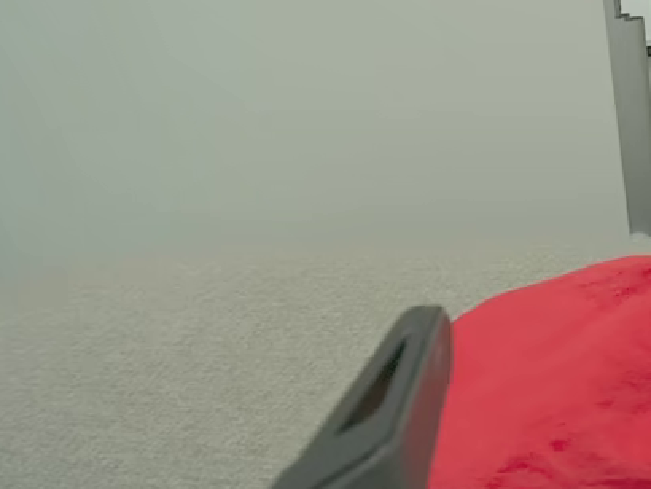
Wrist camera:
From the viewpoint of this photo, the garment at (610, 419) is 24.6 cm away.
The camera's distance to pixel (327, 338) comes out to 46.1 cm.
The camera's distance to pixel (285, 0) is greater than its distance to pixel (298, 354) by 46.1 cm.
In camera coordinates, pixel (327, 459) has a depth of 8.7 cm.
